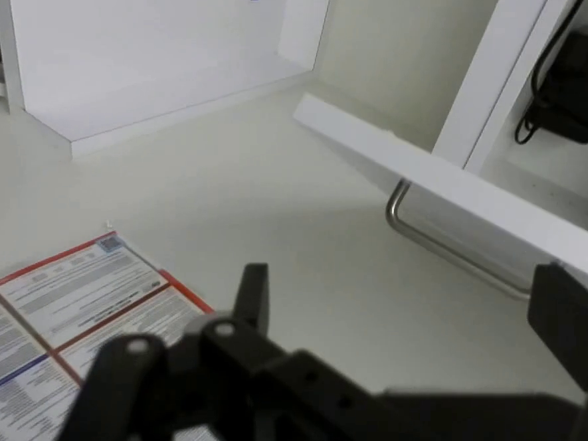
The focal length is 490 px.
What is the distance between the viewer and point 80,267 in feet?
1.70

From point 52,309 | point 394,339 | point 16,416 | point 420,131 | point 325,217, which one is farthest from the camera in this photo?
point 420,131

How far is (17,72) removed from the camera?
666 mm

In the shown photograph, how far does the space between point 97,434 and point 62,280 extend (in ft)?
1.52

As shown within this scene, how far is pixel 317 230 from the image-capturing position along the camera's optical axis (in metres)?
0.66

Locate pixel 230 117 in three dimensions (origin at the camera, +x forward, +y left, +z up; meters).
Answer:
(0.864, 0.111, 0.182)

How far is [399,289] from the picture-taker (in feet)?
1.96

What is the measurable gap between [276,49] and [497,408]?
3.543ft

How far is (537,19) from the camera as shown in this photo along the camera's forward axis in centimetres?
54.6

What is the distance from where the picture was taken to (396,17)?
36.48 inches

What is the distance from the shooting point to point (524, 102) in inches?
29.56

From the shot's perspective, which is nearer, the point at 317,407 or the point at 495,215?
the point at 317,407

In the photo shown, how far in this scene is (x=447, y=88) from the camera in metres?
0.92

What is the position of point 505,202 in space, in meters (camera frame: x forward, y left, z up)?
(0.253, -0.111, 0.009)

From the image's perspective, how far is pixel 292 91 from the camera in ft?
3.32

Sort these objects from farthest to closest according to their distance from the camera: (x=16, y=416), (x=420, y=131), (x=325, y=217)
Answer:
(x=420, y=131) > (x=325, y=217) > (x=16, y=416)

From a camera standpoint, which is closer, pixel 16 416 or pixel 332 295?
pixel 16 416

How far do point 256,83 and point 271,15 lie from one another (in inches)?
6.58

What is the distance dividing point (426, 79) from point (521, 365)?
1.938 ft

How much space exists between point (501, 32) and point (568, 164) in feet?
1.12

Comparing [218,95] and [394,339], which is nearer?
[394,339]

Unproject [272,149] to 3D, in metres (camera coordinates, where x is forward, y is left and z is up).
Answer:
(0.805, 0.035, 0.118)

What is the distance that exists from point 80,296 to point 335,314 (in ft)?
0.87
